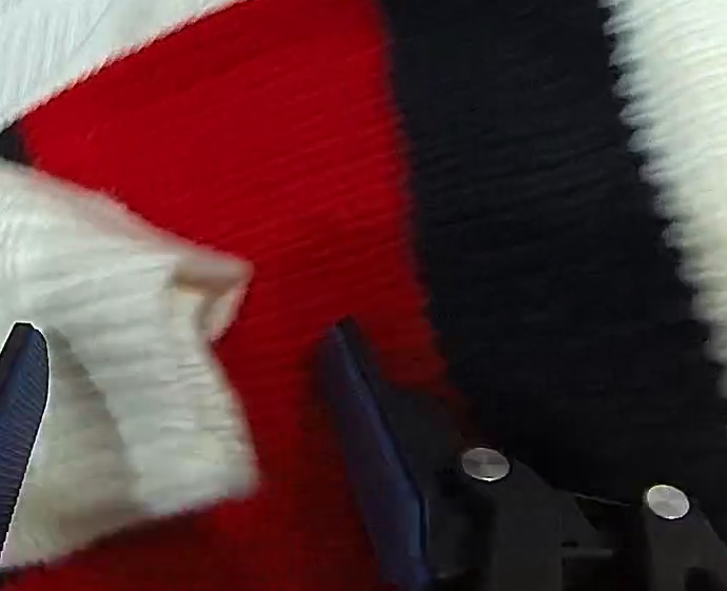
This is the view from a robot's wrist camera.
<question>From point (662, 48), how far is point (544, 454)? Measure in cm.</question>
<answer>It's about 8.4 cm.</answer>
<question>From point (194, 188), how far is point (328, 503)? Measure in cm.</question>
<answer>It's about 7.6 cm.</answer>
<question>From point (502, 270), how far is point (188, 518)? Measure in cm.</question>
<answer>It's about 8.1 cm.</answer>
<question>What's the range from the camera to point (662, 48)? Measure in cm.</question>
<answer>About 12.3 cm.</answer>
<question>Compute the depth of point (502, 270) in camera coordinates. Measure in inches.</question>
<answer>The depth is 4.9 in.</answer>
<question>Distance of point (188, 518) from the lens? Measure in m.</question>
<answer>Estimated at 0.131 m.</answer>
